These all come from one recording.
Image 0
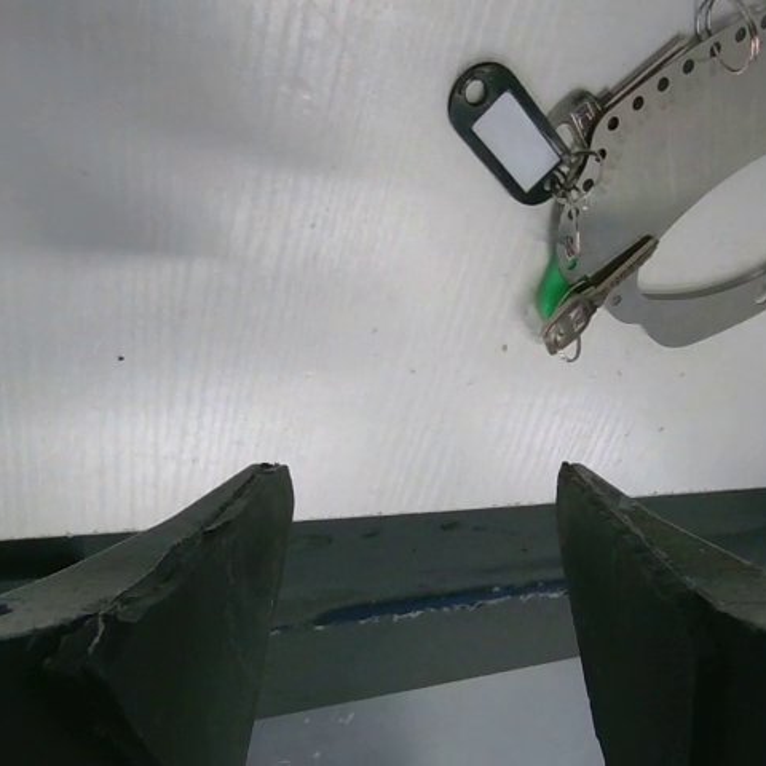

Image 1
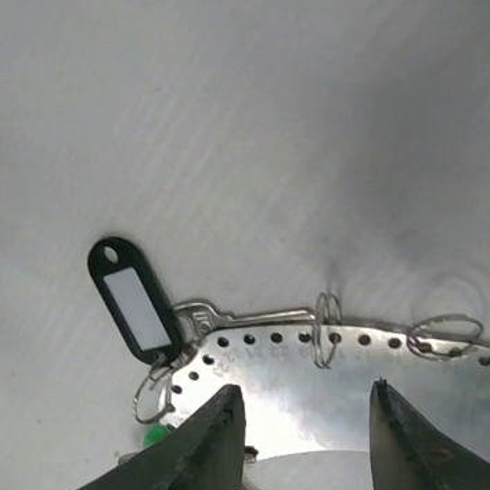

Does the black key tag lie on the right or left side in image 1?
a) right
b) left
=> b
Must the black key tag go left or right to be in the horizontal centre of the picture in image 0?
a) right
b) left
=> b
